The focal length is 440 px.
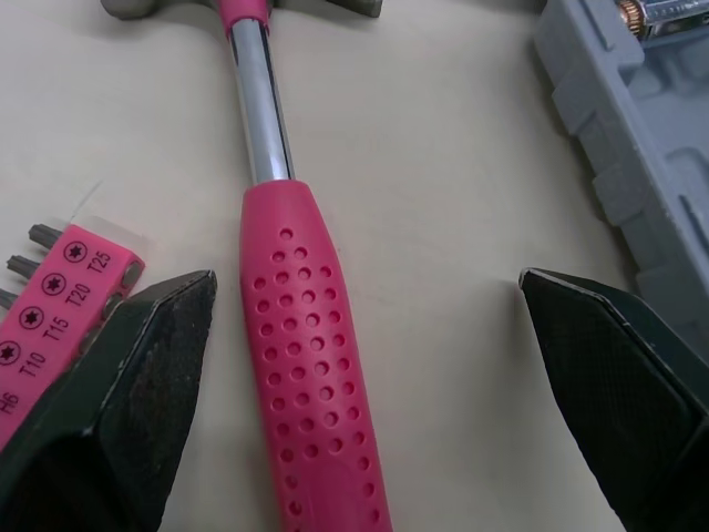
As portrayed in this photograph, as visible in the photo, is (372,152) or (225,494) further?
(372,152)

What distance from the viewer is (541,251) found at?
0.353ft

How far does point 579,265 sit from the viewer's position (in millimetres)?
108

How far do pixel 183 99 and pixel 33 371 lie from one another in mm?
70

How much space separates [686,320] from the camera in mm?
93

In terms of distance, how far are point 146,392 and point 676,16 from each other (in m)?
0.146

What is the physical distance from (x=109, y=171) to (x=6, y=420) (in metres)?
0.056

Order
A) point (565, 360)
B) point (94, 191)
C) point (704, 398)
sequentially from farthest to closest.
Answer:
1. point (94, 191)
2. point (565, 360)
3. point (704, 398)

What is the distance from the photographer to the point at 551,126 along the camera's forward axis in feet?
0.387

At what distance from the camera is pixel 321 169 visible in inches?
4.27

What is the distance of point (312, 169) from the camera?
10.8 cm

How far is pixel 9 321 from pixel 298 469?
0.062 m

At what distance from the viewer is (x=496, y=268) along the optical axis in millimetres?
105

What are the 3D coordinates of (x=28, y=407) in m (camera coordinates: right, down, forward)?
(-0.059, 0.026, 0.078)

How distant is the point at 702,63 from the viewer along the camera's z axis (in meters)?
0.124

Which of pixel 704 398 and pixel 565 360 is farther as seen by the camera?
pixel 565 360

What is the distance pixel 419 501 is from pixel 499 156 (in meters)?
0.085

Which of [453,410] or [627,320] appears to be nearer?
[627,320]

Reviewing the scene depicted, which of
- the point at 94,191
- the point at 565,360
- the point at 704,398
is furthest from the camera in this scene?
the point at 94,191

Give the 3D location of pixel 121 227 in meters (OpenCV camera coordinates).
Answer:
(-0.054, -0.008, 0.099)

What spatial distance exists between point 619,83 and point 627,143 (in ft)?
0.047

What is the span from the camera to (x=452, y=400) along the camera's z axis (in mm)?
95

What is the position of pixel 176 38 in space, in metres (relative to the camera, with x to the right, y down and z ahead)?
(-0.046, -0.059, 0.112)
